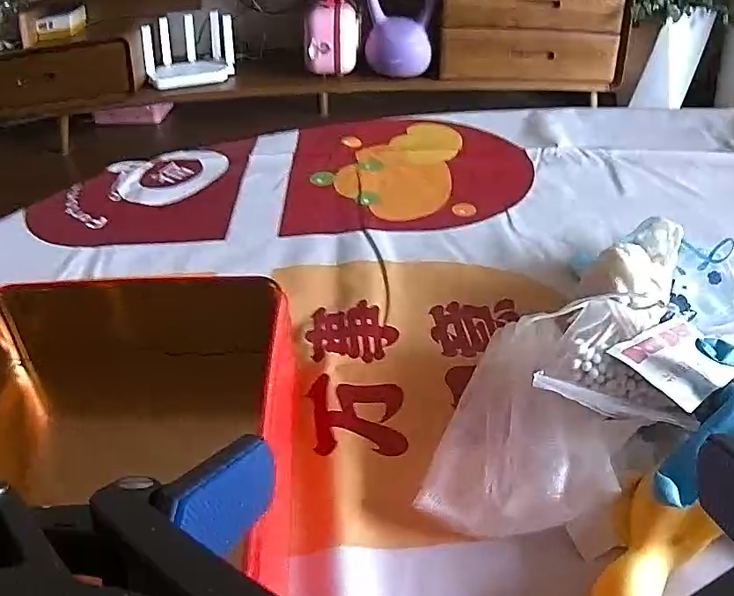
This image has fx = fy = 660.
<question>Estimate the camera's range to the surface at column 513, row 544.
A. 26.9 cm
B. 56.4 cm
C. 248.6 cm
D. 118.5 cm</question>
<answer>A. 26.9 cm</answer>
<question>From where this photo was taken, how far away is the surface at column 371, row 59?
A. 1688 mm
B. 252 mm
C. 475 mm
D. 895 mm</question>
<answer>A. 1688 mm</answer>
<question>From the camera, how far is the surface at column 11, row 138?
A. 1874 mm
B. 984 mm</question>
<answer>A. 1874 mm</answer>
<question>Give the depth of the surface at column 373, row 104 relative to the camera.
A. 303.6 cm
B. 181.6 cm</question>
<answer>B. 181.6 cm</answer>
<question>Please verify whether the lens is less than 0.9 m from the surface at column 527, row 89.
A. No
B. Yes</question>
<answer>A. No</answer>
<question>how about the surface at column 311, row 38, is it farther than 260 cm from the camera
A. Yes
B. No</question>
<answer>B. No</answer>
